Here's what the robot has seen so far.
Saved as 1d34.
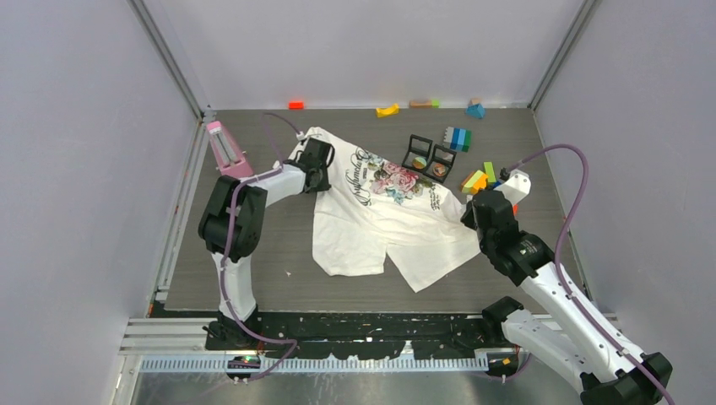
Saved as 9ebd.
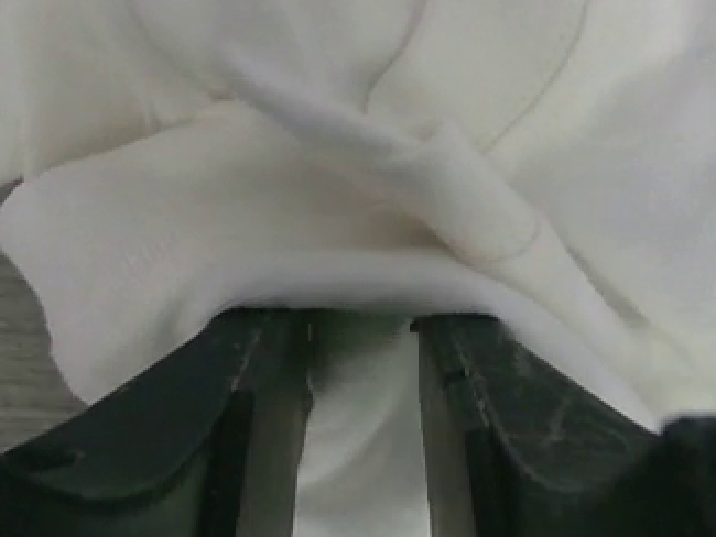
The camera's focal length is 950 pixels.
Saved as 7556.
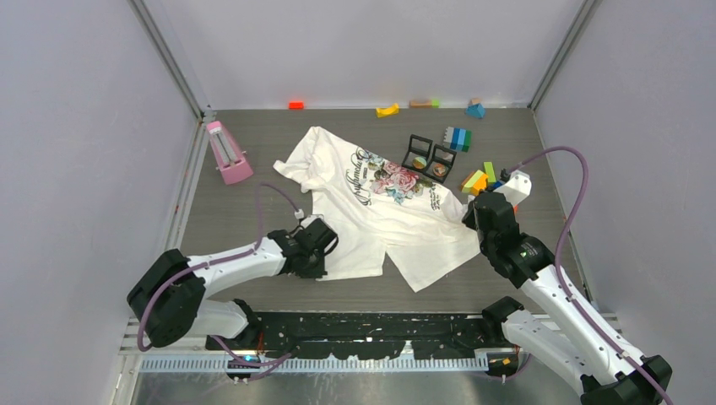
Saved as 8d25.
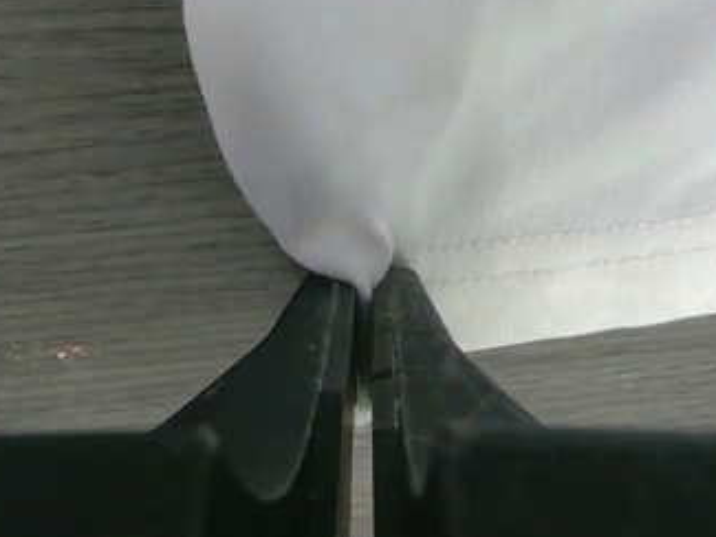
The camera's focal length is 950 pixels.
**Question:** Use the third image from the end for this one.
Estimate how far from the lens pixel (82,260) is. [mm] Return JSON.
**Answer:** {"estimate_mm": 148}

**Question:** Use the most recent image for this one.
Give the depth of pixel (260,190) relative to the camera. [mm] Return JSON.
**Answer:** {"estimate_mm": 140}

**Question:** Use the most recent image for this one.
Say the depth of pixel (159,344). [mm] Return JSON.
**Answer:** {"estimate_mm": 155}

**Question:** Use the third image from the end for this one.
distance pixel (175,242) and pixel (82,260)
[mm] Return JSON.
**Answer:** {"estimate_mm": 14}

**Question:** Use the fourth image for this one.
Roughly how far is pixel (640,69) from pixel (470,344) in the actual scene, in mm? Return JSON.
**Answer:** {"estimate_mm": 54}

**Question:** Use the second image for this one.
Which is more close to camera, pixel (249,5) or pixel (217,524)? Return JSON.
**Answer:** {"estimate": "pixel (217,524)"}

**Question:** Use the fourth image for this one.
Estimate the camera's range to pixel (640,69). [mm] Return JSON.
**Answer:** {"estimate_mm": 132}

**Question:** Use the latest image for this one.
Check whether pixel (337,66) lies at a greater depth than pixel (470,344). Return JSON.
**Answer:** {"estimate": false}

